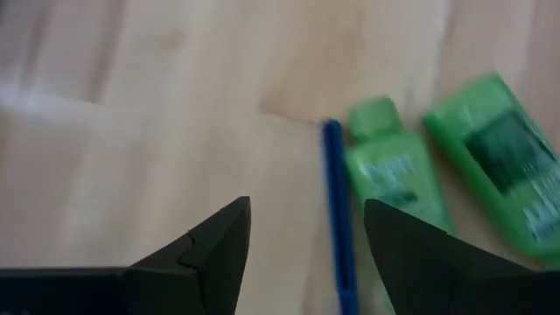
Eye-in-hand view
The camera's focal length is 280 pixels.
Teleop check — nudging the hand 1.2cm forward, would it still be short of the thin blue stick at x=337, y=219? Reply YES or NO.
YES
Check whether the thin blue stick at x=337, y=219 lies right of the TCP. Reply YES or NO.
YES
